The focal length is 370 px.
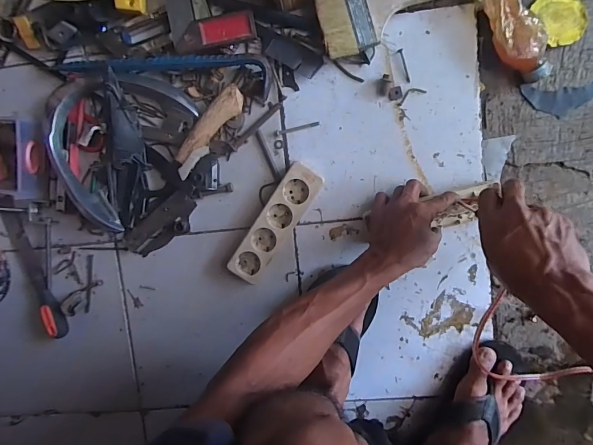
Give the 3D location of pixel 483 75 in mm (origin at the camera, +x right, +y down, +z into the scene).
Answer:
(278, -219, 544)

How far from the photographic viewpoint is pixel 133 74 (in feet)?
1.857

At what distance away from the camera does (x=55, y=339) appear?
24.58 inches

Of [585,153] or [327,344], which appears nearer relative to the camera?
[327,344]

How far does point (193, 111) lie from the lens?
556 mm

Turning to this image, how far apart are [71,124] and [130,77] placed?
0.374 feet

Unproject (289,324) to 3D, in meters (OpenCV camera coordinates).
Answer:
(-0.007, 0.115, 0.419)

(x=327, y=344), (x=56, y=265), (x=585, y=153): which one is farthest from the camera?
(x=56, y=265)

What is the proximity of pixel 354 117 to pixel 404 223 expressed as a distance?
183mm

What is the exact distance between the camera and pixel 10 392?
0.674 meters

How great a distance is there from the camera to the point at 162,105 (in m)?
0.570

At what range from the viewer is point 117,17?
55.7 centimetres

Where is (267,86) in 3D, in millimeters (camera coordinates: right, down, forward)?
(-43, -199, 538)

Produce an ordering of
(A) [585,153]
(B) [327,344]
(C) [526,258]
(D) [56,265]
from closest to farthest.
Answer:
1. (C) [526,258]
2. (B) [327,344]
3. (A) [585,153]
4. (D) [56,265]

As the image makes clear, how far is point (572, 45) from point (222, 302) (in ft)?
2.128

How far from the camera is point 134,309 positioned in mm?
624

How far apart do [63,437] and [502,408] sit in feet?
2.439

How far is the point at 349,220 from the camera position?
57.5 centimetres

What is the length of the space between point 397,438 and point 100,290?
1.783 ft

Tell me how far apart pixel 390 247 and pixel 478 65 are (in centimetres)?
29.9

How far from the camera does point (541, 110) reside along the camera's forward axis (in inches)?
21.08

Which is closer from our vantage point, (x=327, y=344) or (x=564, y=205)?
(x=327, y=344)
